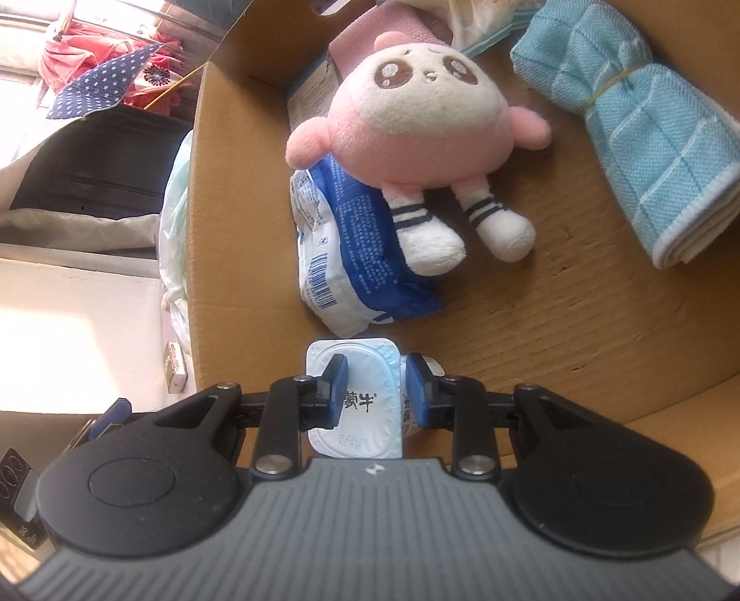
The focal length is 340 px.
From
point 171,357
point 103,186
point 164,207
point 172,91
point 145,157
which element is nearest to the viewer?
point 164,207

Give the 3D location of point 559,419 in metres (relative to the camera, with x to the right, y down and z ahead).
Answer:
(0.046, 0.034, 0.073)

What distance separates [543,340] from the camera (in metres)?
0.171

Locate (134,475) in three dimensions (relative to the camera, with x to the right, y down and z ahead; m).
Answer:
(-0.045, 0.036, 0.045)

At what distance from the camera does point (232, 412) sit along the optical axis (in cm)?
7.8

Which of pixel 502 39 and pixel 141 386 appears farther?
pixel 141 386

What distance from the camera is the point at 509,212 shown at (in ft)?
0.545

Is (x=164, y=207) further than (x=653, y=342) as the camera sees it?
Yes

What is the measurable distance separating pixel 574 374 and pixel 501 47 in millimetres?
212

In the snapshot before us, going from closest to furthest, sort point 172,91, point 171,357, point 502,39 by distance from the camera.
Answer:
point 502,39 < point 171,357 < point 172,91

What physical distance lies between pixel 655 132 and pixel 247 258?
238 mm

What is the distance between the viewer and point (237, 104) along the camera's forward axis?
268 millimetres

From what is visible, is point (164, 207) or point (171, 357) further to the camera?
point (171, 357)

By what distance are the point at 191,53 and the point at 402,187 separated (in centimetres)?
174.6

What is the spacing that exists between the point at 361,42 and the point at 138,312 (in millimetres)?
675

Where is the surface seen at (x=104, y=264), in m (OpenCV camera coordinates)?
(-0.582, -0.042, 0.570)

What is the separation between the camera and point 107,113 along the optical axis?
2.143 ft

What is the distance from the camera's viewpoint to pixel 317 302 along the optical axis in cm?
22.2

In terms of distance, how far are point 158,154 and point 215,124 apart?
2.512 ft

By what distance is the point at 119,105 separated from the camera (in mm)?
685

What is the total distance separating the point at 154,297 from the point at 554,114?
30.62 inches

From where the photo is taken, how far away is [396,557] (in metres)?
0.037

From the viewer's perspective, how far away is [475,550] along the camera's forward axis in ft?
0.122
